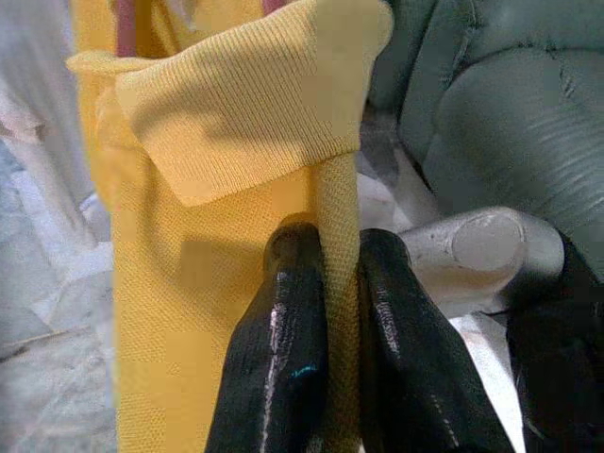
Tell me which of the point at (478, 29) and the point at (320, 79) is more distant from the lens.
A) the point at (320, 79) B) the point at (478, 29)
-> B)
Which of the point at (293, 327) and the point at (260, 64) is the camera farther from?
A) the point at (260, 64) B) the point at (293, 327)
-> A)
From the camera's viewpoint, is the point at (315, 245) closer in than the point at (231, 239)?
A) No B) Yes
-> B)
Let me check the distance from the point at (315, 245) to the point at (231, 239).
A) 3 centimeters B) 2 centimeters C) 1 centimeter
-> A)
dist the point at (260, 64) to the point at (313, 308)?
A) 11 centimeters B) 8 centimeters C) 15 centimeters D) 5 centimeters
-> D)
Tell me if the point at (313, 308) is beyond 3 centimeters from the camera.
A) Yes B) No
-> A)
